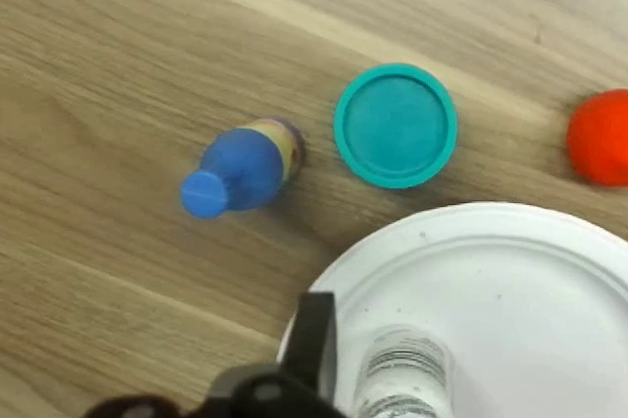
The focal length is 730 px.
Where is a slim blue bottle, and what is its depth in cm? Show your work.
Position in the image: (254, 156)
Edge pixels: (212, 143), (272, 198)
Apparent size = sqrt((272 - 212)^2 + (198 - 143)^2) = 81 px
Actual size ≈ 3.2 cm
Distance = focal length * actual size / apparent size = 730 * 3.2 / 81 = 28.8 cm
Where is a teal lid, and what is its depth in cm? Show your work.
Position in the image: (394, 112)
Edge pixels: (395, 63), (395, 188)
Apparent size = 188 - 63 = 125 px
Actual size ≈ 5.1 cm
Distance = focal length * actual size / apparent size = 730 * 5.1 / 125 = 29.8 cm
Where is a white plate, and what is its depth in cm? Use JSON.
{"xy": [562, 317], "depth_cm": 36.6}
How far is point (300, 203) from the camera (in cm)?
36.1
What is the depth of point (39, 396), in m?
0.395
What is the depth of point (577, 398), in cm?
37.7
